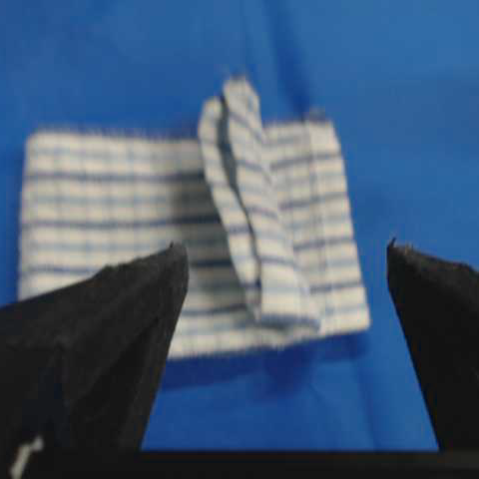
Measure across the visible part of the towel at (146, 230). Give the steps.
True size ~ 18.0 cm
Edge pixels: (20, 252), (348, 197)
Size in pixels = sqrt((348 - 20)**2 + (252 - 197)**2) = 333 px
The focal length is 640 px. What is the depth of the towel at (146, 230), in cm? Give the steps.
Distance = focal length * true size / size in pixels = 640 * 18.0 / 333 = 34.6 cm
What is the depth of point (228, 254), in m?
0.344
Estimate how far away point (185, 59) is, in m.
0.412
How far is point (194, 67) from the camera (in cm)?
40.9
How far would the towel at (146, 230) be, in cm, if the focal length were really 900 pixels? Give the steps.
Distance = focal length * true size / size in pixels = 900 * 18.0 / 333 = 48.6 cm
